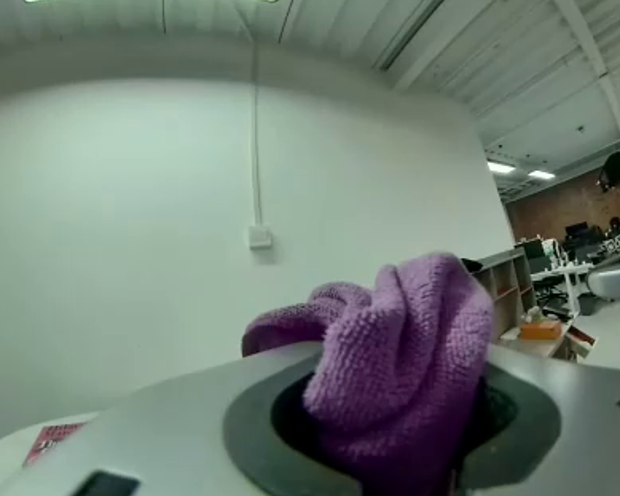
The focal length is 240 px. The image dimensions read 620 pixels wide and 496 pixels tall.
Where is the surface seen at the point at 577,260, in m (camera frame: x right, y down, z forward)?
(3.539, 0.309, 1.974)

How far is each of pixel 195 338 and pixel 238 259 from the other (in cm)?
34.4

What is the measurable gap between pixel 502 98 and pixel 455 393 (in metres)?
2.849

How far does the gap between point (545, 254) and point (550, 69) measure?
8.547ft

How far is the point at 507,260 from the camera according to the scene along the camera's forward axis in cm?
130.3

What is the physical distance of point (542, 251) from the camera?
7.900 feet

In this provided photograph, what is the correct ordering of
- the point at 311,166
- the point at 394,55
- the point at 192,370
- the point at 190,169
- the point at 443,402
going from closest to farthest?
the point at 443,402
the point at 192,370
the point at 190,169
the point at 311,166
the point at 394,55

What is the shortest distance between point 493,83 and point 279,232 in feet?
7.494

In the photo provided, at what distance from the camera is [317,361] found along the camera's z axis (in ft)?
0.280

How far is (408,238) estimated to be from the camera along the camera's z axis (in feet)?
4.047

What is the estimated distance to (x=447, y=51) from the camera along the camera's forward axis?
48.16 inches

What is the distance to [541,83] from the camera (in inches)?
50.46

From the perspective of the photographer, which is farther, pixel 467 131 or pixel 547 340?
pixel 467 131

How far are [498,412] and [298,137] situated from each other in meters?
1.264

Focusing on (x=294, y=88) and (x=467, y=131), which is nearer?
(x=294, y=88)

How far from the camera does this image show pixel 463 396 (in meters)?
0.061

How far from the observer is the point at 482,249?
1401 millimetres

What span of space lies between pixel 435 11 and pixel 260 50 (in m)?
1.122

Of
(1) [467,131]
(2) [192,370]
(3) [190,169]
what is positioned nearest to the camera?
(2) [192,370]

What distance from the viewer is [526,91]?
1429 mm

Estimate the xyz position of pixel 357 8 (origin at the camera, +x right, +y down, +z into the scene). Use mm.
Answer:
(176, -1380, 990)

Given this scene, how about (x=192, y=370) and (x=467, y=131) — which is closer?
(x=192, y=370)

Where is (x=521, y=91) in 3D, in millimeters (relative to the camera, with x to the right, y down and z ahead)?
(1998, -1552, 1441)
